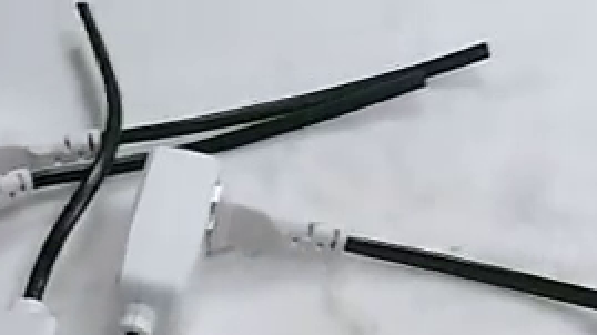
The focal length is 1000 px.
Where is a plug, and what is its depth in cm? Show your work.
Pixel: (178, 191)
Opposite edges: (127, 237), (202, 255)
Apparent size = sqrt((202 - 127)^2 + (255 - 237)^2) = 77 px
True size ≈ 2.1 cm
Distance = focal length * true size / apparent size = 1000 * 2.1 / 77 = 27.3 cm
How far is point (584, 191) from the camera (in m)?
0.291
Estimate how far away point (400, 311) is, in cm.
27.4
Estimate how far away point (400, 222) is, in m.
0.293
